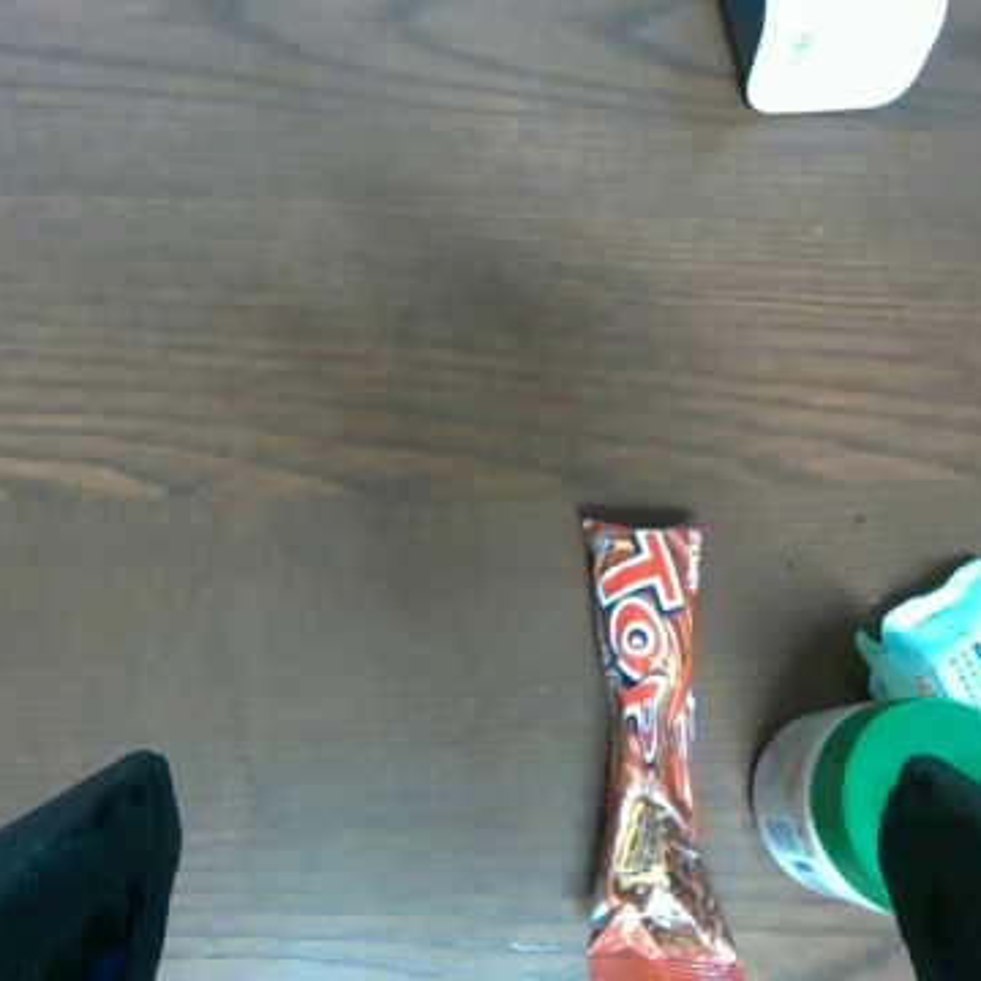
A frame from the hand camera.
need to line up on the crinkly packet seen at (x=660, y=936), how much each way
Measure in mm. Roughly is fine. Leave out the unit. Count right and up as positive. 45, -188
I need the approach-axis distance from the fingertips to the crinkly packet seen at (x=660, y=936). Measure in mm. Roughly is fine. Leave out the unit. 127
